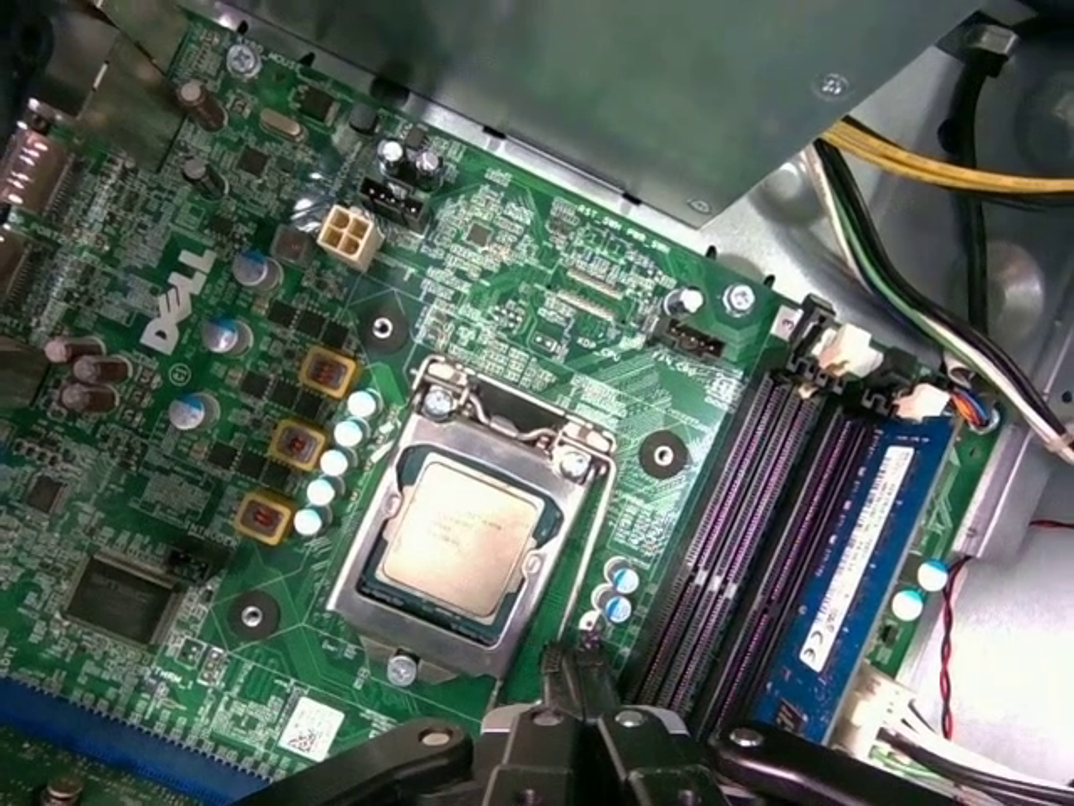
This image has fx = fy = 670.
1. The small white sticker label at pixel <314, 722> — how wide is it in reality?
About 1.1 cm.
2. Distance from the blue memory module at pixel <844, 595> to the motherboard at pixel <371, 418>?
The distance is about 11.5 cm.
